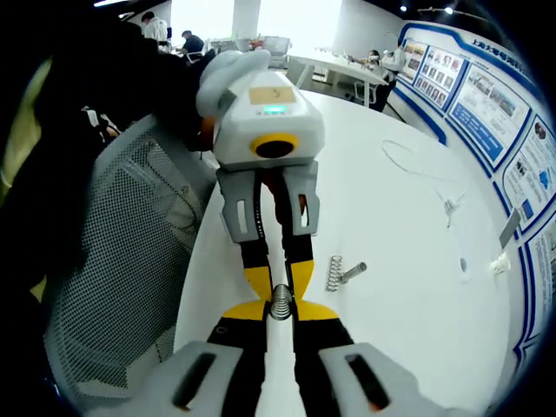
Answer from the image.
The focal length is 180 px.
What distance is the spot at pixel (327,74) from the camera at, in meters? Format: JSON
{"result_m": 3.024}
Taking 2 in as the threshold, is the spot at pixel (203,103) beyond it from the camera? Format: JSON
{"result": true}
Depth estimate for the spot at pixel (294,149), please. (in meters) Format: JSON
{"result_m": 0.108}
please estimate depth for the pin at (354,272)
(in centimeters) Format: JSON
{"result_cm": 20.6}
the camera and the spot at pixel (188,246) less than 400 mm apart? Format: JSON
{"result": true}
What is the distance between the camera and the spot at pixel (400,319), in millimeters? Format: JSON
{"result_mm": 212}
